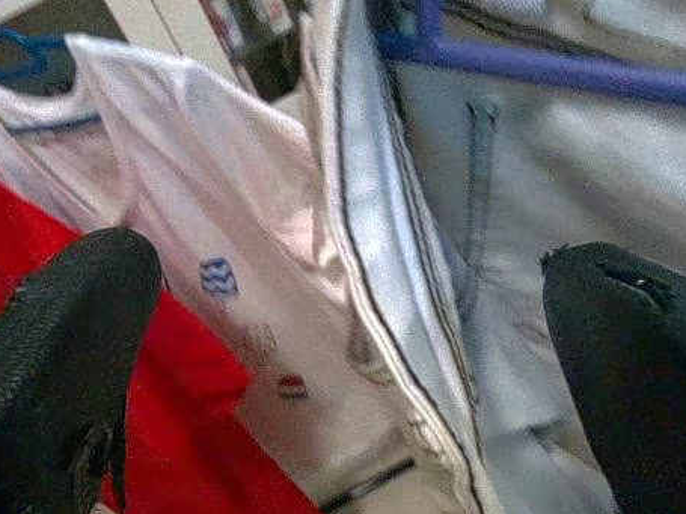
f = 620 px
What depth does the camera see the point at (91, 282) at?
7.4 centimeters.
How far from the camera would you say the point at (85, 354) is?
7.2 centimeters.
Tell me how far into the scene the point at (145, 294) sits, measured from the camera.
9.2 centimeters.
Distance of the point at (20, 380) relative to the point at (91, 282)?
1.6 centimeters.
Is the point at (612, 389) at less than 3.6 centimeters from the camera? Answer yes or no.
No.
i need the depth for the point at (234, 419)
56.7 centimeters.
